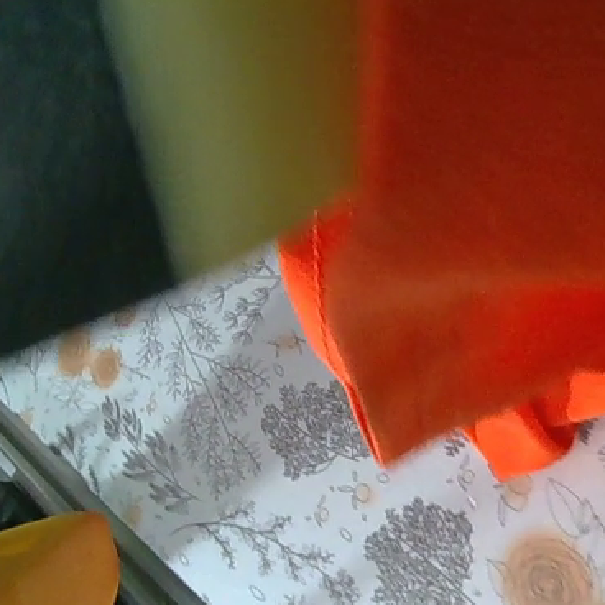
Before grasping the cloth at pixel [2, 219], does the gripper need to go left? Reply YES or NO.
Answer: YES.
